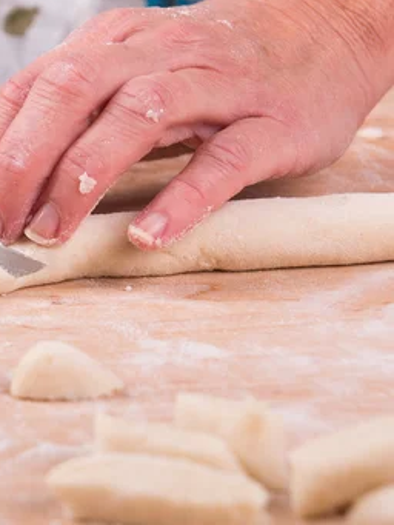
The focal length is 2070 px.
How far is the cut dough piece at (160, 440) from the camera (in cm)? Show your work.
Edges: (93, 430), (234, 455)
True size: about 3.6 cm
Size in pixels = sqrt((234 - 93)^2 + (455 - 430)^2) = 143 px
Depth = focal length * true size / size in pixels = 2070 * 3.6 / 143 = 52.1 cm
